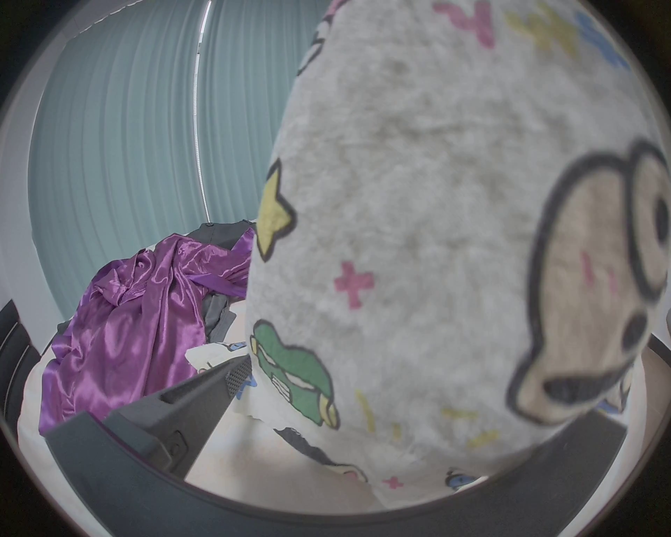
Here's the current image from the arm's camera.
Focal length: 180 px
I'm trying to figure out if the spot at 218,324 or the spot at 173,292 is closer to the camera. Which?
Answer: spot at 173,292
Which would the camera see as farther away: the spot at 240,117 or the spot at 250,233?
Answer: spot at 240,117
The spot at 209,179 is how far from the camera? I need it in mm. Just the number.
Answer: 1025
is the spot at 178,220 more distant from the lens than the spot at 246,265
Return a boolean.
Answer: true
